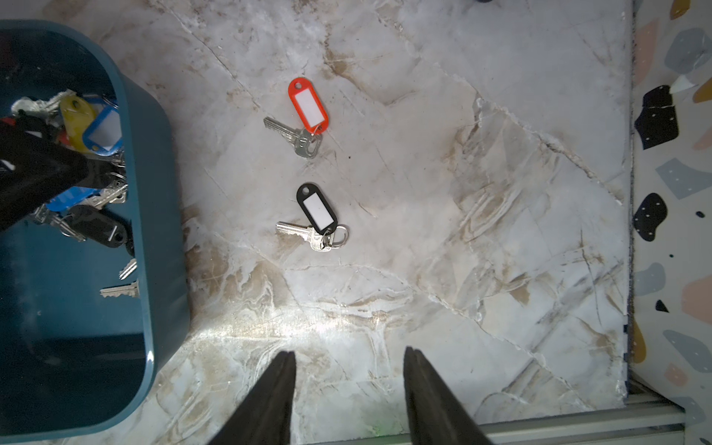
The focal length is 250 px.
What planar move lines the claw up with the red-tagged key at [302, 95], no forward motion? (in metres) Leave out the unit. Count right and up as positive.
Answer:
(-0.045, 0.083)
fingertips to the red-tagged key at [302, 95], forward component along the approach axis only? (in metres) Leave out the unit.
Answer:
0.180
